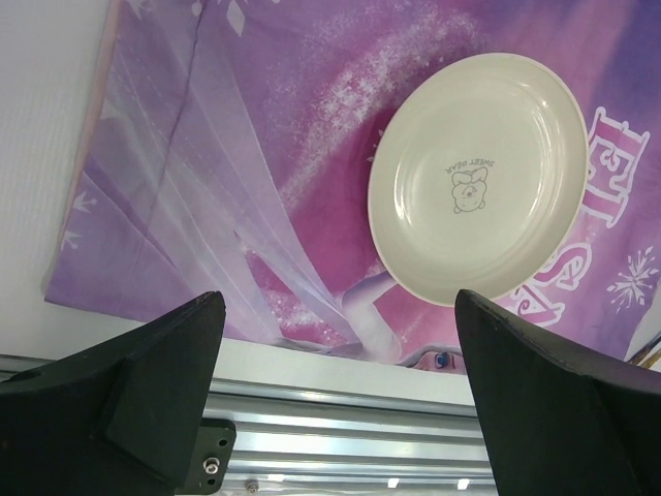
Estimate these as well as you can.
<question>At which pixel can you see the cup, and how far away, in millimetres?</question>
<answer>Not found</answer>
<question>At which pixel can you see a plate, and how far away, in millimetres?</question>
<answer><477, 190>, 337 millimetres</answer>
